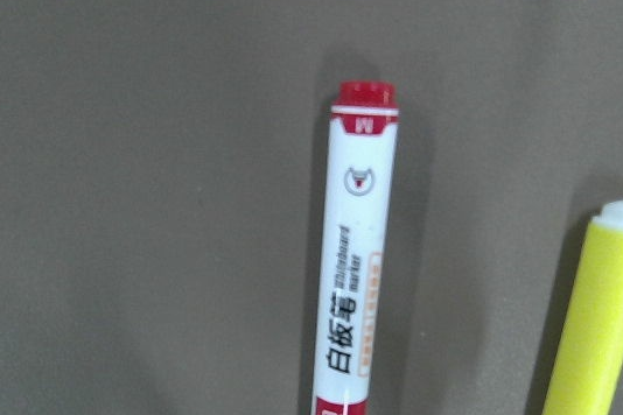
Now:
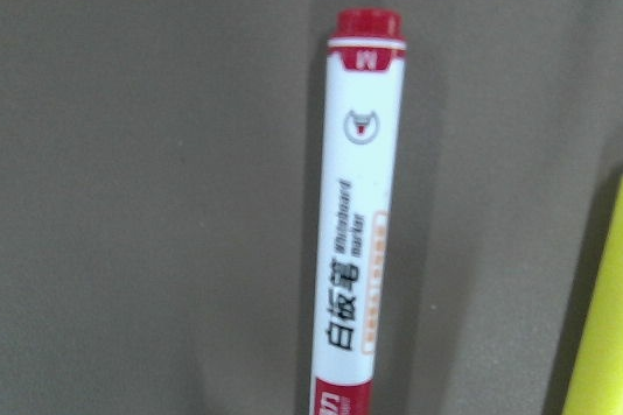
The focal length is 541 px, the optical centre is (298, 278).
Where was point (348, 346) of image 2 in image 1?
[346, 370]
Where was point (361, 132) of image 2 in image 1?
[359, 185]
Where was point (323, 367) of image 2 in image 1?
[323, 388]
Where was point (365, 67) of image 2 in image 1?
[363, 131]
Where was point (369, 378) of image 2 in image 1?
[364, 397]
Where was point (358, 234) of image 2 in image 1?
[356, 272]
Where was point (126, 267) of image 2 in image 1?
[147, 296]
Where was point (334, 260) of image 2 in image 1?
[334, 294]
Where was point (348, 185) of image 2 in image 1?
[347, 230]
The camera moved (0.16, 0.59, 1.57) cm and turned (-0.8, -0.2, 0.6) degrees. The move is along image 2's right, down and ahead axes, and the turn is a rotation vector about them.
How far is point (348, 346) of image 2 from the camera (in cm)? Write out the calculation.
Match in image 1: (346, 370)
Lens distortion: small
Corrected for the turn = (346, 370) rotated by (0.8, 0.2, -0.6) degrees = (349, 362)
Shift in y = 362 - 346 = 16 px
Pixels from centre = 362 - 278 = 84 px
Depth = (focal length × move down - pixels from centre × move ahead) / shift = (541 × 0.59 - 84 × 1.57) / 16 = (319.19 - 131.88) / 16 = 187.31 / 16 = 11.7 cm
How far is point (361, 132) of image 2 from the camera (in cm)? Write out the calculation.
Match in image 1: (359, 185)
Lens distortion: small
Corrected for the turn = (359, 185) rotated by (0.8, 0.2, -0.6) degrees = (360, 177)
Shift in y = 177 - 132 = 45 px
Pixels from centre = 177 - 278 = -101 px
Depth = (focal length × move down - pixels from centre × move ahead) / shift = (541 × 0.59 - (-101) × 1.57) / 45 = (319.19 - (-158.57)) / 45 = 477.76 / 45 = 10.6 cm
